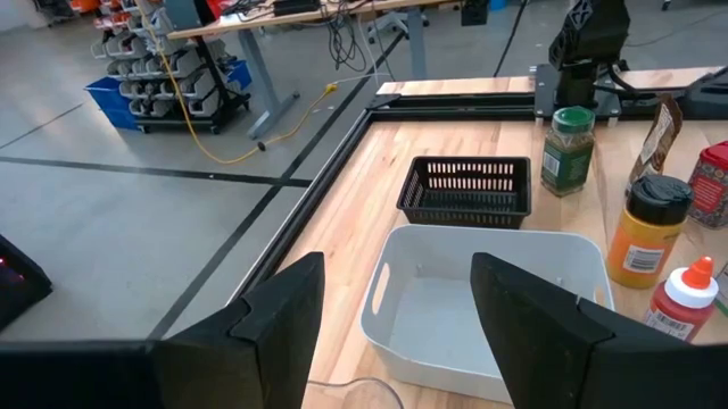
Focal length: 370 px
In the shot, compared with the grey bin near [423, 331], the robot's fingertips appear higher.
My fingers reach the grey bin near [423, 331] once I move 4.8 centimetres right, 19.5 centimetres down and 21.8 centimetres forward.
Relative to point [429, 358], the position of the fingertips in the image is higher.
